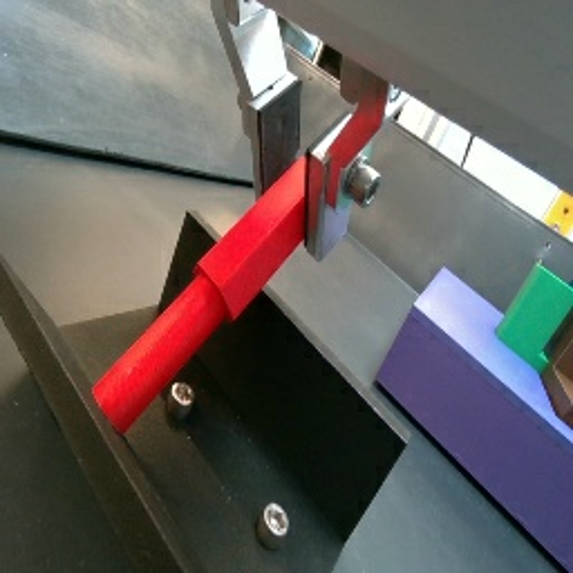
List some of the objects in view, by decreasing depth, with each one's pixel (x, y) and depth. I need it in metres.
green block: [542, 301], 0.278 m
purple block: [446, 363], 0.226 m
metal bolt: [180, 399], 0.134 m
metal bolt: [274, 522], 0.120 m
metal bolt: [363, 182], 0.115 m

